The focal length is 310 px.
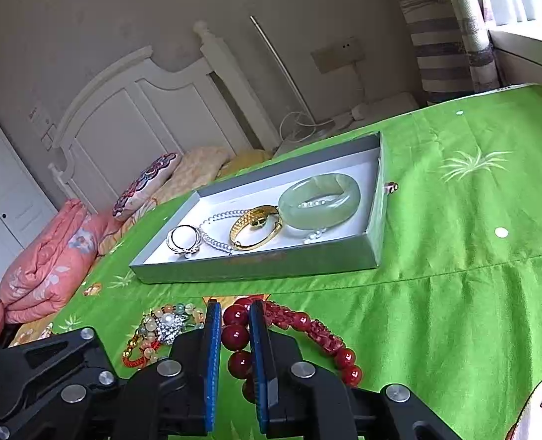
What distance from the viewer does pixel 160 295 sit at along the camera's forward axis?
1.035ft

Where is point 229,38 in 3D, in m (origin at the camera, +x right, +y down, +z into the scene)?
(-0.135, -0.688, 1.002)

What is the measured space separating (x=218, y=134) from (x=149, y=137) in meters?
0.374

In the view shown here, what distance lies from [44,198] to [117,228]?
4.493 ft

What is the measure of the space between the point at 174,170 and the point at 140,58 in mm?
522

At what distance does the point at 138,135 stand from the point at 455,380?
1509mm

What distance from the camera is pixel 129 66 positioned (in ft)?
3.662

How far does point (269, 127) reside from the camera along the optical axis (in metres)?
1.145

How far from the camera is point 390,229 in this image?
0.735ft

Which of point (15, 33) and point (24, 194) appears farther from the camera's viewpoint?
point (24, 194)

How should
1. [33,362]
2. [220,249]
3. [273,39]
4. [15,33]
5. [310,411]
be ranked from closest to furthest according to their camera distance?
[310,411] → [33,362] → [220,249] → [273,39] → [15,33]

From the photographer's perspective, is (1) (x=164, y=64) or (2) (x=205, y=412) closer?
(2) (x=205, y=412)

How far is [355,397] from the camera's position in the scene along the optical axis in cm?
7.3

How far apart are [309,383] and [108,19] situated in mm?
1541

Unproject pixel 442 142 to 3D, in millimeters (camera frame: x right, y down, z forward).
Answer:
(188, -85, 287)

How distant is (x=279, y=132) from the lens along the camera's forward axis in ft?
3.861

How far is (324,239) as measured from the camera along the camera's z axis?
25.7 cm

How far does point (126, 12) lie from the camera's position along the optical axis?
995 mm

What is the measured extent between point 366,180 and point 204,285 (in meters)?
0.194

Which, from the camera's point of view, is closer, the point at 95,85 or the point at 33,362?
the point at 33,362

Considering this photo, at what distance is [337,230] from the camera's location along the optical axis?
257 mm

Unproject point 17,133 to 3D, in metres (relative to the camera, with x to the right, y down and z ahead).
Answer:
(-1.888, -0.701, 1.655)

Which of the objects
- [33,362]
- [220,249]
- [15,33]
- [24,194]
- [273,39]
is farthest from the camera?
[24,194]
